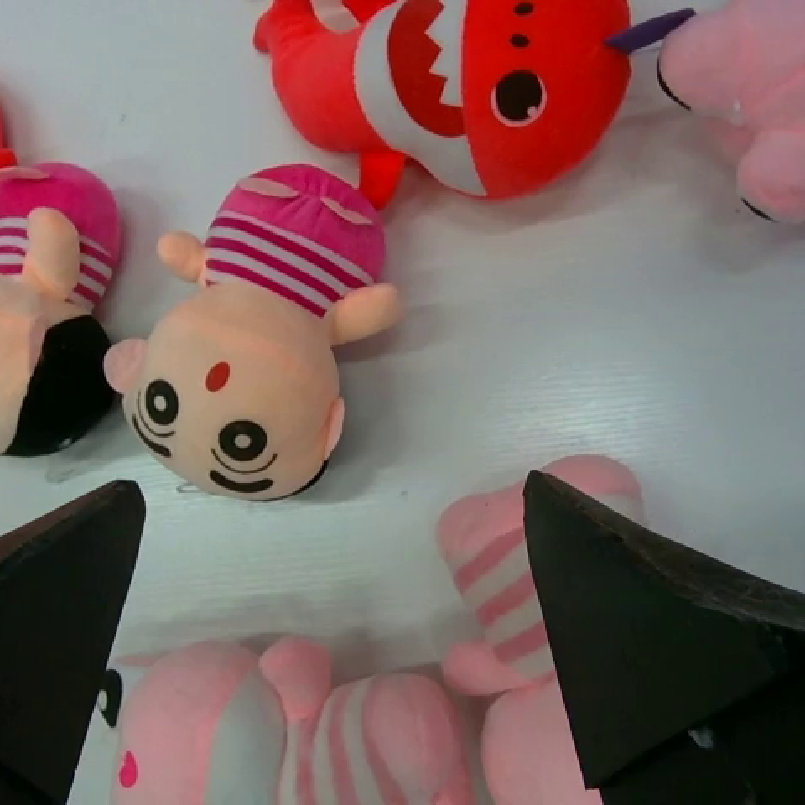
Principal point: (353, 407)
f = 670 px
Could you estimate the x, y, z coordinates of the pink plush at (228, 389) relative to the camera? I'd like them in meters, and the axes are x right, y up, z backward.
(-0.056, 0.008, -0.295)
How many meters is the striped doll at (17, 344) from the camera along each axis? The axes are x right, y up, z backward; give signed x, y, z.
(-0.168, 0.031, -0.329)
